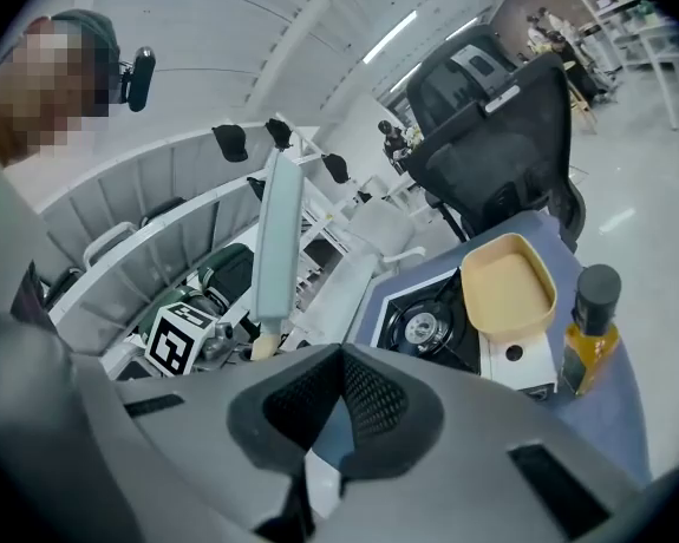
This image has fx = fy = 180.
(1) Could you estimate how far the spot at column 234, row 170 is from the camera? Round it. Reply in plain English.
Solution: Close to 123 centimetres.
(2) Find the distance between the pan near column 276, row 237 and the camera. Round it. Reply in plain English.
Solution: The camera is 16 centimetres from the pan near column 276, row 237.
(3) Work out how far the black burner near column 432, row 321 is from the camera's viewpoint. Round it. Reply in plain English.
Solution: Approximately 31 centimetres.
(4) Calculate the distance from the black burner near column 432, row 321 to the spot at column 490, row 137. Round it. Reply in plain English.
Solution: It comes to 43 centimetres.
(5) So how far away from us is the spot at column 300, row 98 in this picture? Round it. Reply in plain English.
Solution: I'd say 218 centimetres.
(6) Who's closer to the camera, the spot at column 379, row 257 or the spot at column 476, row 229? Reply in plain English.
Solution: That's the spot at column 476, row 229.
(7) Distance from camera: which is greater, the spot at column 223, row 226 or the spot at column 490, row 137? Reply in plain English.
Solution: The spot at column 223, row 226 is the more distant one.
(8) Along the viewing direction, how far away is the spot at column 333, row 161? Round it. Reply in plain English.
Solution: Roughly 126 centimetres from the viewpoint.
